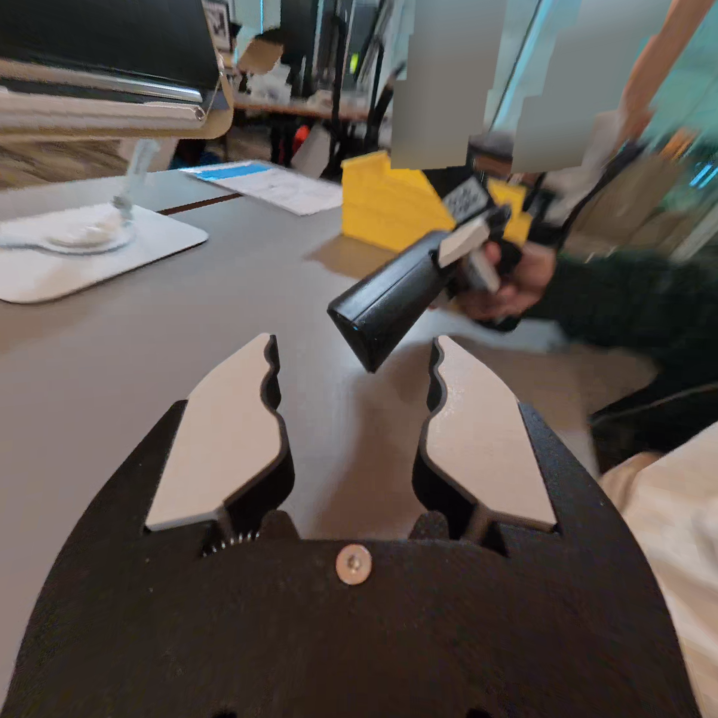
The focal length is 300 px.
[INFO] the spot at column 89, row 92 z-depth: 0.237 metres
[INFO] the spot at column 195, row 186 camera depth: 0.557 metres
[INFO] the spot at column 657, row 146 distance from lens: 4.038 metres
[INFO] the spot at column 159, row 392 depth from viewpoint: 0.223 metres
